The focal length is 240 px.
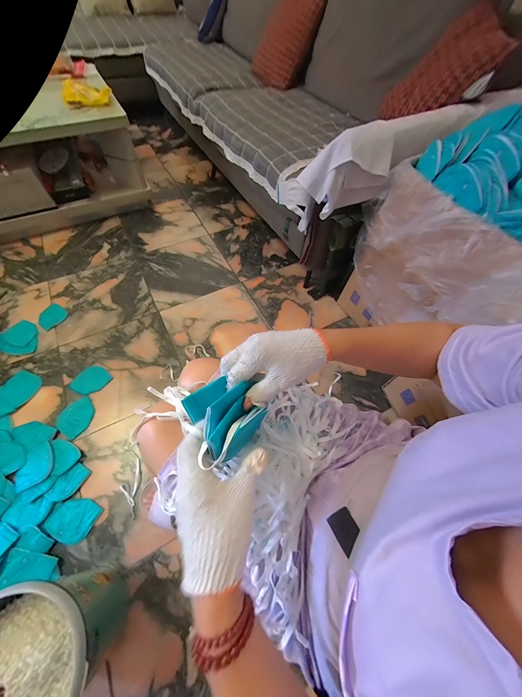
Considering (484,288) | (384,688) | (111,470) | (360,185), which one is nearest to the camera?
(384,688)

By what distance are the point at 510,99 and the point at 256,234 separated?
103.9cm

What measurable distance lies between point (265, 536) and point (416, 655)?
0.201 m

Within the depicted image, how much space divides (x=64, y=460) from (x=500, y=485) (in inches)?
39.76

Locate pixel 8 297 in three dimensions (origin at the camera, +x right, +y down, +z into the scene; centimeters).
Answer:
(-109.5, -22.1, 105.7)

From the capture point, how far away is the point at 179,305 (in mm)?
1076

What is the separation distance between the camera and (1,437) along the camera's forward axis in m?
0.768

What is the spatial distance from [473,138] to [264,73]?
140.4cm

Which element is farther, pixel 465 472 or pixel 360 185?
pixel 360 185

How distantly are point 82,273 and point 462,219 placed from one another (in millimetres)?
1427

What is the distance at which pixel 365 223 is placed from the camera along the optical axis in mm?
752

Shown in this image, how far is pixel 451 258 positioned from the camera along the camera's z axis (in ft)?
1.893

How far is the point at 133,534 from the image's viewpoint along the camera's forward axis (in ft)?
2.250

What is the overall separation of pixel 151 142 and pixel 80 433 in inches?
81.92

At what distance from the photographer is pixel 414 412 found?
781mm

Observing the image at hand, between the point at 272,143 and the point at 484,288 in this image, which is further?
the point at 272,143

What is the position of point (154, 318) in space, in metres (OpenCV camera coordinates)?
(-0.458, -0.130, 1.045)

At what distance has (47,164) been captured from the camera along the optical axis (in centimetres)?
113.4

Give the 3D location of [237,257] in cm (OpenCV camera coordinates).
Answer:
(-11.9, -46.5, 124.8)

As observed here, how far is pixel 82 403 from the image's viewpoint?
850mm

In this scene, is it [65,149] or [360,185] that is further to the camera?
[65,149]

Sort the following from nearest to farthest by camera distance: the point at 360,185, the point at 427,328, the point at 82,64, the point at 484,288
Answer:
the point at 427,328, the point at 484,288, the point at 360,185, the point at 82,64

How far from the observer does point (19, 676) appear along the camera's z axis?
41.2 cm
